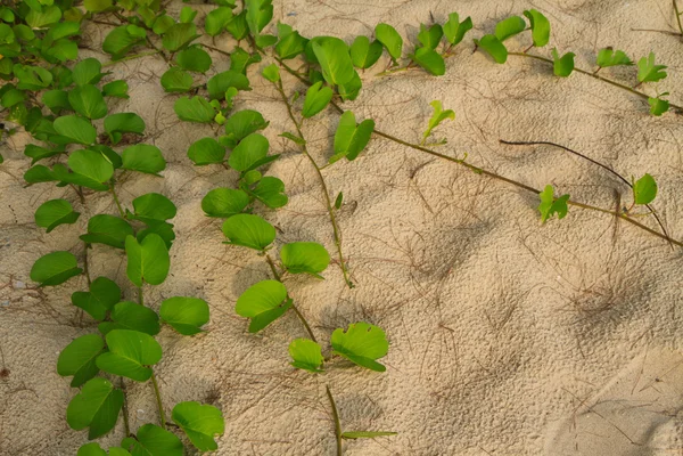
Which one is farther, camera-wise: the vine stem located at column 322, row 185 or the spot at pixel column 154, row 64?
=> It would be the spot at pixel column 154, row 64.
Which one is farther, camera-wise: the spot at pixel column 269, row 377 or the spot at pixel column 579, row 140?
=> It would be the spot at pixel column 579, row 140.
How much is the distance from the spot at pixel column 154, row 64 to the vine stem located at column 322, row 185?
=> Close to 0.366 metres.
